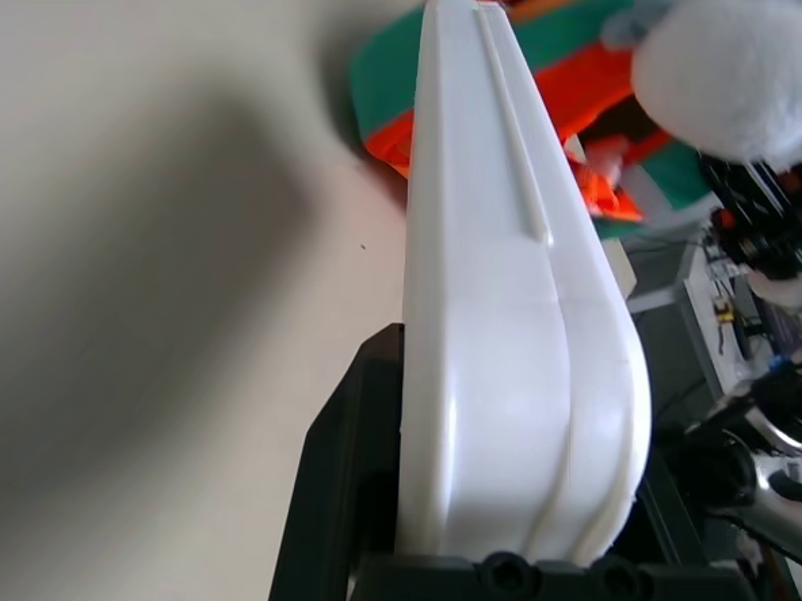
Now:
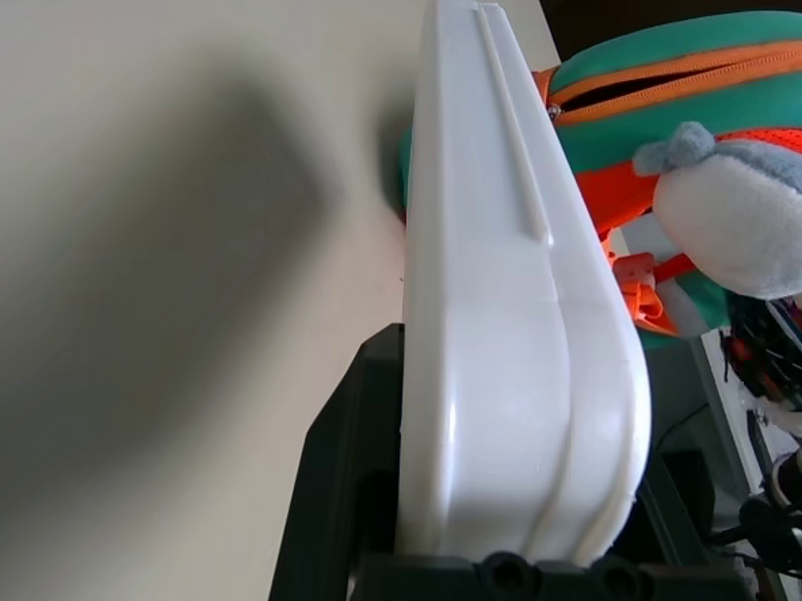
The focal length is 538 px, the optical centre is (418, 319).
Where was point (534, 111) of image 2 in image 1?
moved
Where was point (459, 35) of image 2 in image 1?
moved
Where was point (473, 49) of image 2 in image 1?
moved
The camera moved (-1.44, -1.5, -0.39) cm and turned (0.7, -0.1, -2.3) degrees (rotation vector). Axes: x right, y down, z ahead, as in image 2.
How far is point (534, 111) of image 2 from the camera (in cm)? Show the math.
In image 1: it moved, so can't triangulate
Depth by eye ≈ 12.3 cm
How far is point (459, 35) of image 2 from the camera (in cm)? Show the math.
In image 1: it moved, so can't triangulate
Depth by eye ≈ 14.8 cm
